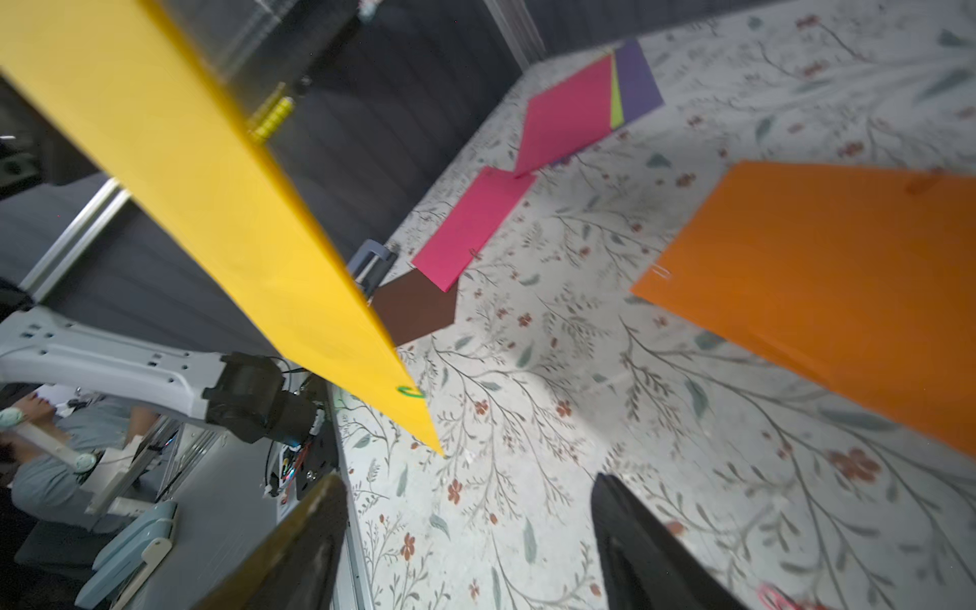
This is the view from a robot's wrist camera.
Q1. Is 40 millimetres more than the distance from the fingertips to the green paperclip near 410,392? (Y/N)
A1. N

